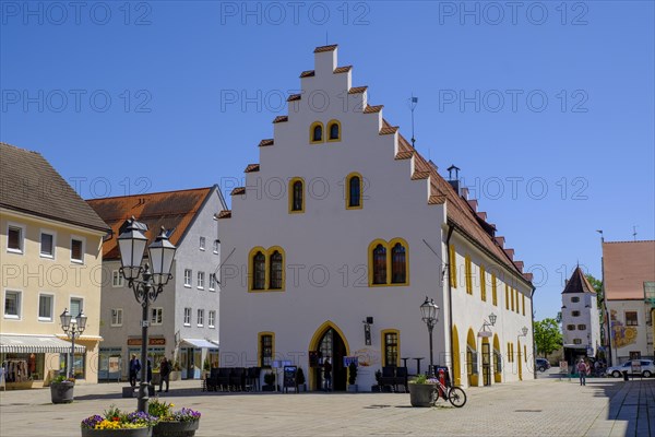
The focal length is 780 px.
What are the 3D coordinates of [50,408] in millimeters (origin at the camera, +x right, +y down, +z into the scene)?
(-9124, 6244, 25578)

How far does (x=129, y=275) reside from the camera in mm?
13719

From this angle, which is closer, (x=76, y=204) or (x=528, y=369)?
(x=76, y=204)

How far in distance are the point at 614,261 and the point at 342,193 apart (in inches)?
1994

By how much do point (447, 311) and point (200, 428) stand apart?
1755 centimetres

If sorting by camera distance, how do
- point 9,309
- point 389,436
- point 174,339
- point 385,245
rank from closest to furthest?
point 389,436 → point 385,245 → point 9,309 → point 174,339

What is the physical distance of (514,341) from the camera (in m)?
51.4

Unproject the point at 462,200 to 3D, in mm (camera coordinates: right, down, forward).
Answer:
(9503, -1270, 54688)

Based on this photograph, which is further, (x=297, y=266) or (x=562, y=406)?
(x=297, y=266)

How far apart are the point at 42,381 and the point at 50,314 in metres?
3.80

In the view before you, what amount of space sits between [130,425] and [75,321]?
75.7 ft

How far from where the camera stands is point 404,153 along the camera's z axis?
34.3 m

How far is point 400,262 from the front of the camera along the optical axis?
111ft

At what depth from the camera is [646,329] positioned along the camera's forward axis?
230ft

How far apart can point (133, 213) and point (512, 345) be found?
1260 inches

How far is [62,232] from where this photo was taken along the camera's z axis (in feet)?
149

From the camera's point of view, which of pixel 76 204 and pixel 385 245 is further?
pixel 76 204

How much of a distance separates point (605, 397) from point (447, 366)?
20.5 feet

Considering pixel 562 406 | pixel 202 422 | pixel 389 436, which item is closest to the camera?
pixel 389 436

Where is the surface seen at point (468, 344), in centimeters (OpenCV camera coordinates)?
(671, 599, 3684)

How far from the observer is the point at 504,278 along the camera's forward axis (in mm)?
49875

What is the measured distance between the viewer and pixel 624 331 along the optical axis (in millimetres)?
71125

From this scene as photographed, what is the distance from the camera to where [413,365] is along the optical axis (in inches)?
1282
